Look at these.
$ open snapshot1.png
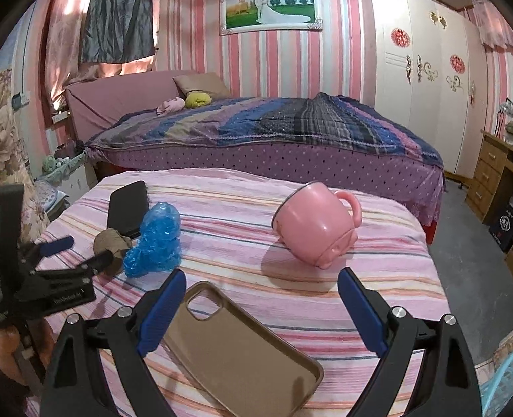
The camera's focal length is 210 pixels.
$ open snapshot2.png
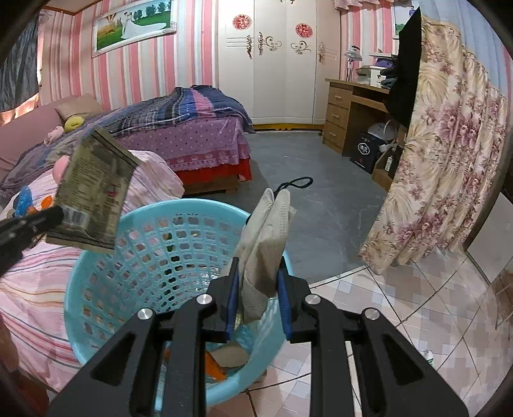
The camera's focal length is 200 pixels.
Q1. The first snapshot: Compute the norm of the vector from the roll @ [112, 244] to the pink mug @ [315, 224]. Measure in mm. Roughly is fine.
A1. 240

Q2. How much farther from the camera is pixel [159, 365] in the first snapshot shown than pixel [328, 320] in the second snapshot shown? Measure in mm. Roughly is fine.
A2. 64

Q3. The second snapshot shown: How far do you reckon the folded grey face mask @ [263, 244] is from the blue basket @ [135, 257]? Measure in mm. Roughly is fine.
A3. 237

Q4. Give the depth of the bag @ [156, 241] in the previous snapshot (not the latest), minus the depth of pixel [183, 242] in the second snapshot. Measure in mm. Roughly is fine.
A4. -90

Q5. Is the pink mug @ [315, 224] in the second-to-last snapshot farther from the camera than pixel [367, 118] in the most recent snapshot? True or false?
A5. false

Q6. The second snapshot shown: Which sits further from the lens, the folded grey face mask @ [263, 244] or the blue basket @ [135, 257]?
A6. blue basket

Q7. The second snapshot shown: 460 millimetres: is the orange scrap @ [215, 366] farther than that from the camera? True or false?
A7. false

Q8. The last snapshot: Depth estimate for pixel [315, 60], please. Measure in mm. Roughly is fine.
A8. 1873

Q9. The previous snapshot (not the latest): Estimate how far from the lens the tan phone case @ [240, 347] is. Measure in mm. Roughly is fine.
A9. 145

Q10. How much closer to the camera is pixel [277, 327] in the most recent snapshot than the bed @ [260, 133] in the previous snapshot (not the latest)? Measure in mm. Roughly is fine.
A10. 643

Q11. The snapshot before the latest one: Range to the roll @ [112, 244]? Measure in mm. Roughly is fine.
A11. 209

